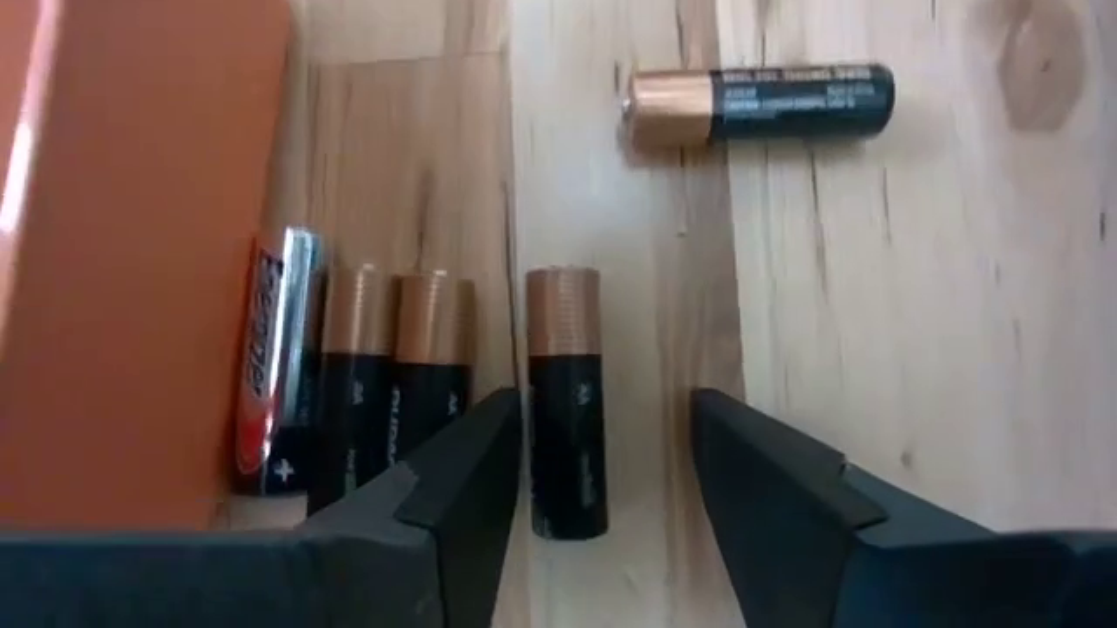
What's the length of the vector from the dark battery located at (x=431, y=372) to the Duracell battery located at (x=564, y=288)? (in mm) 28 mm
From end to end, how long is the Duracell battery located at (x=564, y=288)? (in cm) 4.7 cm
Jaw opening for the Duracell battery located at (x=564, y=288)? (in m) 0.013 m
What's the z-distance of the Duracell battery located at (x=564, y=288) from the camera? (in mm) 102 mm
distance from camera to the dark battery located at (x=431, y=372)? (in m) 0.100 m
